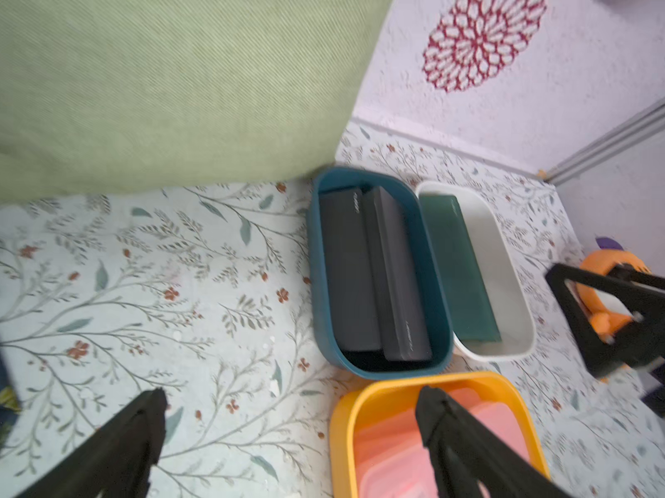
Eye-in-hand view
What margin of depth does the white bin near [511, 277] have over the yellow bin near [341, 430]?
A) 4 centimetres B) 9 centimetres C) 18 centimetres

C

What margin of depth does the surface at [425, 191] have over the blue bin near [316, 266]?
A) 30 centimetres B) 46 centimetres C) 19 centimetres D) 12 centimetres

D

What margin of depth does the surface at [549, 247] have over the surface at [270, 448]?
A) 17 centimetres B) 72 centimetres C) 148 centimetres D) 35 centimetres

D

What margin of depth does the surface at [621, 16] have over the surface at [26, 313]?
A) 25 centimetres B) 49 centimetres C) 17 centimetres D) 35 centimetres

A

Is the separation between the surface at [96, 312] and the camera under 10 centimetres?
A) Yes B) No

B

